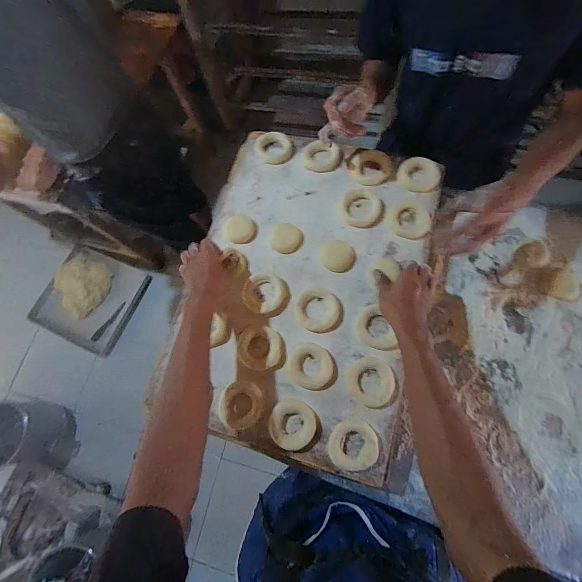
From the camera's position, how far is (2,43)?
1.826 feet

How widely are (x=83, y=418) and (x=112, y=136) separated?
4.541 feet

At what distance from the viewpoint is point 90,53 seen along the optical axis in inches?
27.07

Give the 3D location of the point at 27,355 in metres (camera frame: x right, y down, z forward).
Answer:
(-1.460, 0.360, 1.663)

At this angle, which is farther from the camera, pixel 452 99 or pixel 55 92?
pixel 55 92

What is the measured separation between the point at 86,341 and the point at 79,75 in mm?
1303

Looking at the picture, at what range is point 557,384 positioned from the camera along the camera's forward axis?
20.74 inches

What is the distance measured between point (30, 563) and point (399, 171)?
6.496ft

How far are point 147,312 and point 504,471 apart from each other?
1.611m

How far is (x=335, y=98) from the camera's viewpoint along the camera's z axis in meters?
0.487

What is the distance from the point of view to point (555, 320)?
1.819 feet

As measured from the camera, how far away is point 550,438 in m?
0.514

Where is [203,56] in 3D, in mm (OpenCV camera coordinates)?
(-410, -1106, 1413)

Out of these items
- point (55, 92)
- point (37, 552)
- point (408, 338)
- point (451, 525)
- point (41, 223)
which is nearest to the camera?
point (451, 525)

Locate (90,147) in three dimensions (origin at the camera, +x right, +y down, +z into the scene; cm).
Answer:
(-52.2, -37.3, 78.2)

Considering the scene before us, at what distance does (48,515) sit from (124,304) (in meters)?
1.040

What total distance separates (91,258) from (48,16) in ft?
3.867

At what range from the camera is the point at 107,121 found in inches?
31.00

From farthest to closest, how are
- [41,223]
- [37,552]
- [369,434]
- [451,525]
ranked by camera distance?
1. [41,223]
2. [37,552]
3. [369,434]
4. [451,525]

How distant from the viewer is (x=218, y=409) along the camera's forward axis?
0.499m

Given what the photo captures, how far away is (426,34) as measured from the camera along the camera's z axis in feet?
1.728

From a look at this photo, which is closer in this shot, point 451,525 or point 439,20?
point 451,525

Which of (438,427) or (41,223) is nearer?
(438,427)
